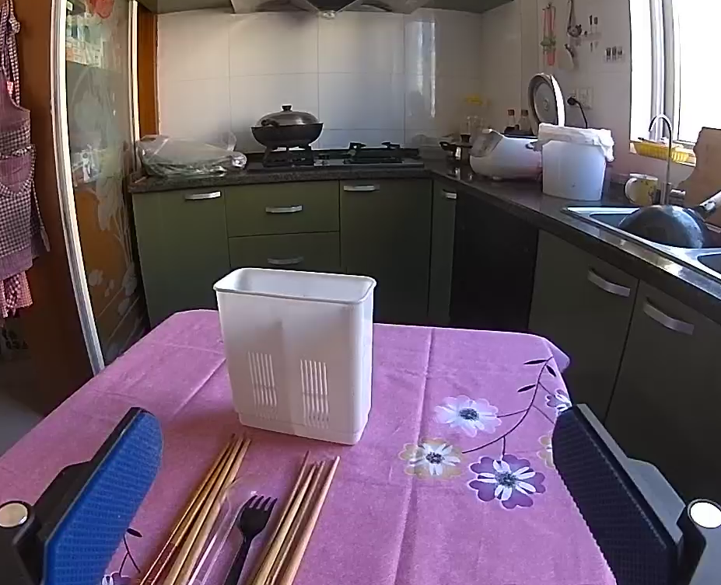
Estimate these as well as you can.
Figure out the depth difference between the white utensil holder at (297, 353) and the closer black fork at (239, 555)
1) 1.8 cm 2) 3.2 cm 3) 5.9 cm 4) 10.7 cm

4

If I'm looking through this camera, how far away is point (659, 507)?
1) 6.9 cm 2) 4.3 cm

1

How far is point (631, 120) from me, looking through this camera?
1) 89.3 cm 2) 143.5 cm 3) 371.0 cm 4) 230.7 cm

2

